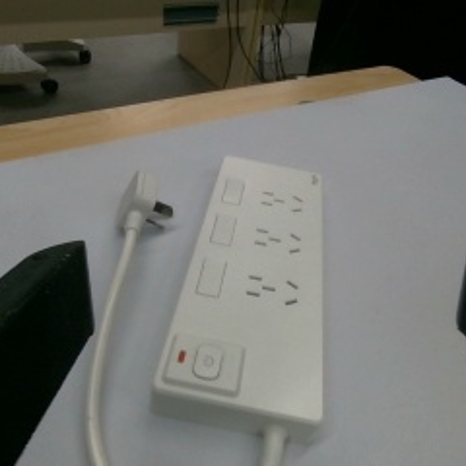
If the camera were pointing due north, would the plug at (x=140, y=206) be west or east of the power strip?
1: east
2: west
2: west
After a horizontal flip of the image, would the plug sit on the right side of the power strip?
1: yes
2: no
1: yes
